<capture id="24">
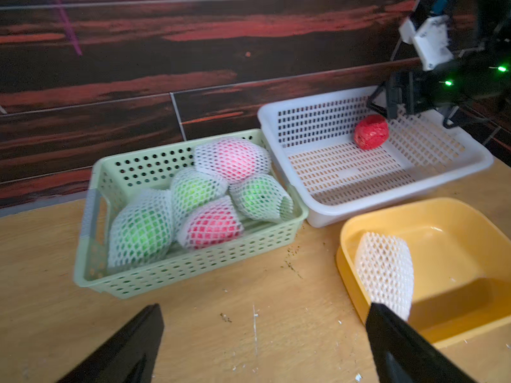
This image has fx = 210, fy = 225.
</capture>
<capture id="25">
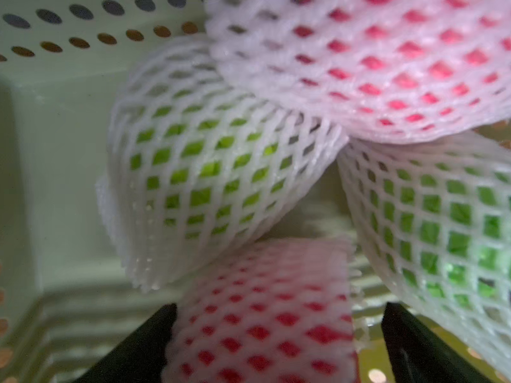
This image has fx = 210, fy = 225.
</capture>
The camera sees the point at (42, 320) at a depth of 0.138 m.
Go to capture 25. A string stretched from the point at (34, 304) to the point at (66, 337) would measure 0.024 m.
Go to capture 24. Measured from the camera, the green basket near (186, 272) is 0.301 m away.
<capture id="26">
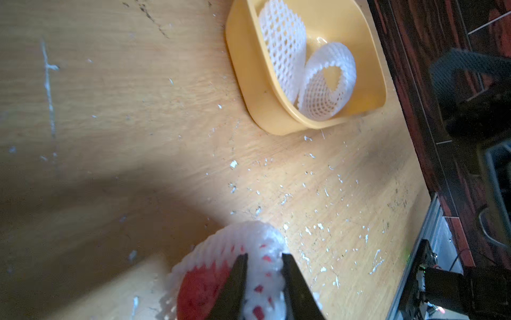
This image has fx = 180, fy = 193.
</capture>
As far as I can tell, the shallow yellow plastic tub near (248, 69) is 0.168 m from the camera.
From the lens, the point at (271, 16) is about 0.183 m away.
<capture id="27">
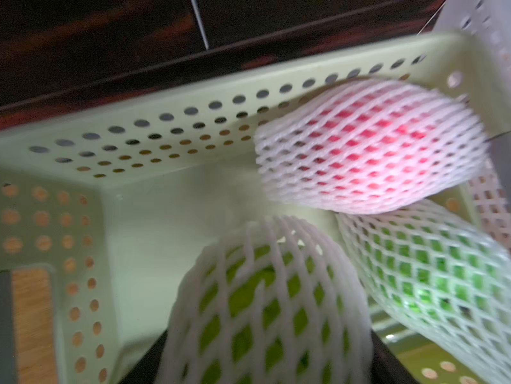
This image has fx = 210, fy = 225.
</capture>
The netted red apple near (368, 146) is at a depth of 0.112 m.
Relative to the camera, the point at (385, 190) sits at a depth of 0.118 m.
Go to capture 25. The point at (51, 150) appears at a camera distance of 0.141 m.
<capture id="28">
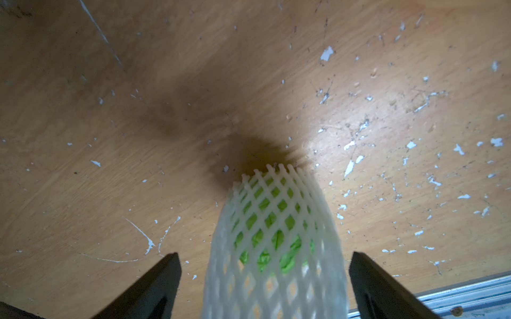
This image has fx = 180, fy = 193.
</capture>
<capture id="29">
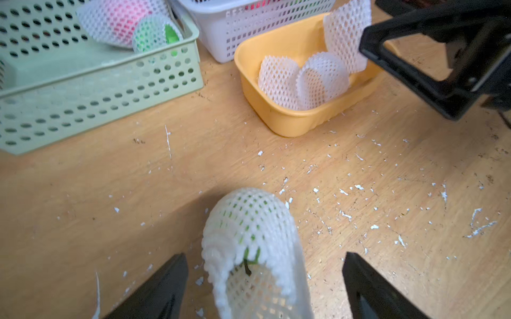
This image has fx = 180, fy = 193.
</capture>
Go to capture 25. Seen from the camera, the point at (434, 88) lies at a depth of 0.057 m.
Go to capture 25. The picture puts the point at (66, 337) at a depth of 0.138 m.
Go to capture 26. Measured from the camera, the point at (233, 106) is 0.193 m away.
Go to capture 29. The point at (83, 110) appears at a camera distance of 0.236 m.
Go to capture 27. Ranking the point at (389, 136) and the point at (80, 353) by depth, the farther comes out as the point at (80, 353).
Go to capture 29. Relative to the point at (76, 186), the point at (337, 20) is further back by 0.056 m.
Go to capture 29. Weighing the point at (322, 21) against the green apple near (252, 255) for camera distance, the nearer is the green apple near (252, 255).
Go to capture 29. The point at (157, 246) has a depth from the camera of 0.201 m.
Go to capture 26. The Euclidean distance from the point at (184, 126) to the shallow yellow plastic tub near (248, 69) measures 0.078 m.
